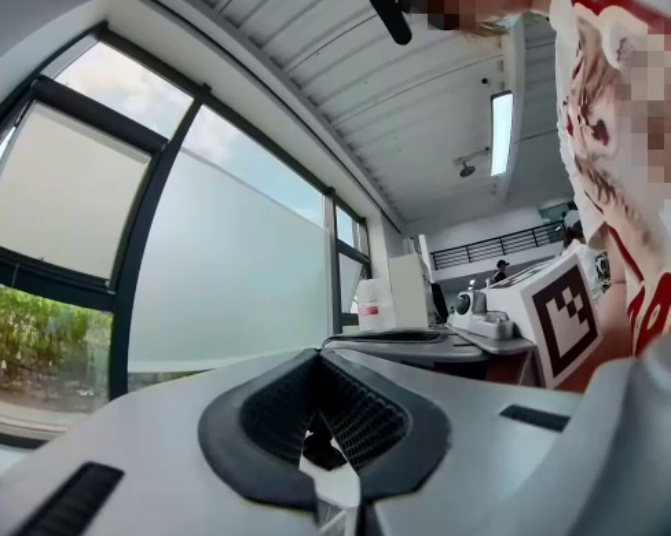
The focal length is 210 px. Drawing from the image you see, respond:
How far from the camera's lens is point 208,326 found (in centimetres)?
106.0

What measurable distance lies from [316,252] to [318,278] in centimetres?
28.2

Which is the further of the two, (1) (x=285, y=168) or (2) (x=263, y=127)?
(1) (x=285, y=168)

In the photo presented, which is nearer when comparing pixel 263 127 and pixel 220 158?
pixel 220 158

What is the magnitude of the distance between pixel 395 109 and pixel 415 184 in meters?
1.476

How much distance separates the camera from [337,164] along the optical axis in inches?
84.46

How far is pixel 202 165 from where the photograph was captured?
3.697 ft

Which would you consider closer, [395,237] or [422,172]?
[422,172]

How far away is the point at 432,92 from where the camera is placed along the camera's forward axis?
62.52 inches

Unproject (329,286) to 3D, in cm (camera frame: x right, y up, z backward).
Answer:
(-6.5, -20.0, -221.3)

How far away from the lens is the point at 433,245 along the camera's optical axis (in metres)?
7.028

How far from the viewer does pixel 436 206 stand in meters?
3.767

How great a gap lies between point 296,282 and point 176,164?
1.290 m

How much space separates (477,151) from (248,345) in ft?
11.572

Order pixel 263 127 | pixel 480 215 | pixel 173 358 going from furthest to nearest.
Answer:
pixel 480 215 → pixel 263 127 → pixel 173 358

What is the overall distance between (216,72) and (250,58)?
0.277 metres

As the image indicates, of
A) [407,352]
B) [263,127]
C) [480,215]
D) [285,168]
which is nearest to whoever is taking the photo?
[407,352]

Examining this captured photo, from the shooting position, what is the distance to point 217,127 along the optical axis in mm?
1258

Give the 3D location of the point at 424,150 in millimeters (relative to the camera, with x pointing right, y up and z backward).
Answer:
(1196, 1522, -2381)

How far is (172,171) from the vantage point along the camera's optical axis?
940mm

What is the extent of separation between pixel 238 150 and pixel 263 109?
1.356 feet

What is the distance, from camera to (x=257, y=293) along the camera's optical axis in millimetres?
1418

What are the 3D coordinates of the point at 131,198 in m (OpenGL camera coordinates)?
(-1.072, 0.342, -0.761)
